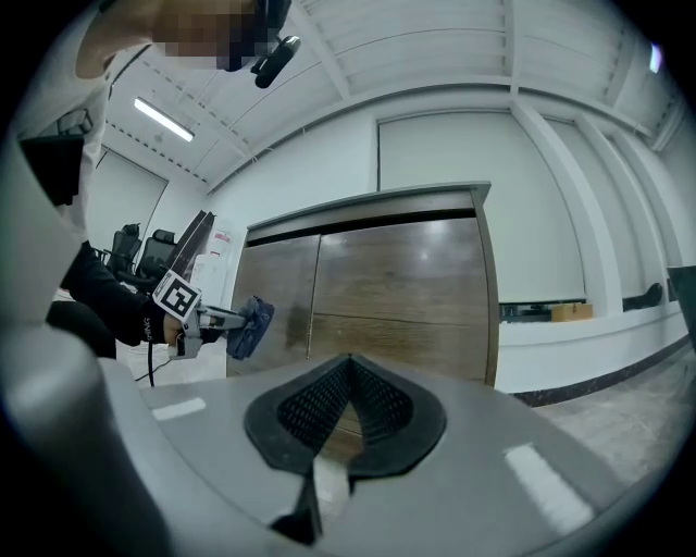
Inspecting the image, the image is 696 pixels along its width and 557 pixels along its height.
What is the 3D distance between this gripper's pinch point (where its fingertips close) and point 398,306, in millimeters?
209

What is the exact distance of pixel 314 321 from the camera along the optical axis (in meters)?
0.36

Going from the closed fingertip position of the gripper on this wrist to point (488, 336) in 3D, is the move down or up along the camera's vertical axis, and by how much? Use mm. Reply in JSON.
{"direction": "down", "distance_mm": 52}

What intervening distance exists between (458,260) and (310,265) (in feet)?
1.08

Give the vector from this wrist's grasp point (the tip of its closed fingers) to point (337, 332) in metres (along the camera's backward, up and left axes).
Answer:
(-0.225, -0.072, 0.024)

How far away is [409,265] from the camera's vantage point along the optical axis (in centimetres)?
30.4

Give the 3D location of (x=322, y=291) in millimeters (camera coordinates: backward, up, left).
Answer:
(-373, -41, 70)

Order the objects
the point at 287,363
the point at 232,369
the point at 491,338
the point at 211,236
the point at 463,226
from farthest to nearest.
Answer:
the point at 211,236 > the point at 232,369 > the point at 287,363 > the point at 463,226 > the point at 491,338

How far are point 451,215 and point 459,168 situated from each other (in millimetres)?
1178

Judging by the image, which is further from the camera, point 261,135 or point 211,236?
point 261,135

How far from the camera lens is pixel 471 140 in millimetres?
1001

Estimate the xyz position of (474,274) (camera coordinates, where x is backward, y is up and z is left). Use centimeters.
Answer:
(-25.0, -0.3, -21.5)

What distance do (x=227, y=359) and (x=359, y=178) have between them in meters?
1.33

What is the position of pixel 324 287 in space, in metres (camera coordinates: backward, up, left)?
(-0.372, -0.033, 0.065)

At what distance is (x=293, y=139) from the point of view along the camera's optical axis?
5.890 feet

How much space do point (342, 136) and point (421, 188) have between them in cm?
164.6

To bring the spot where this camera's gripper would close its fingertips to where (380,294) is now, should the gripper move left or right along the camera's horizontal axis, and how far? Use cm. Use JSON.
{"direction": "right", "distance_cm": 6.1}

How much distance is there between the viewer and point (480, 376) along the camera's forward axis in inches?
8.01

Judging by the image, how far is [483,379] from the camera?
0.20 m

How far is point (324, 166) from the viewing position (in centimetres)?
134.3

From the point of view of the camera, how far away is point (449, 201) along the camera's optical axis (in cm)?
29.6

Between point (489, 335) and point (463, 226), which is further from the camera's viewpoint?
point (463, 226)

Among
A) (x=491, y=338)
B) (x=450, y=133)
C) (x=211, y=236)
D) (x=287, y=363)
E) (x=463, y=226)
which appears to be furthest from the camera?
(x=211, y=236)

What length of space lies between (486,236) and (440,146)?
1446 mm

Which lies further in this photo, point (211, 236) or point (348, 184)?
point (211, 236)

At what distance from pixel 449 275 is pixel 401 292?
0.303 ft

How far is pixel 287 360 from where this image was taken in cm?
36.9
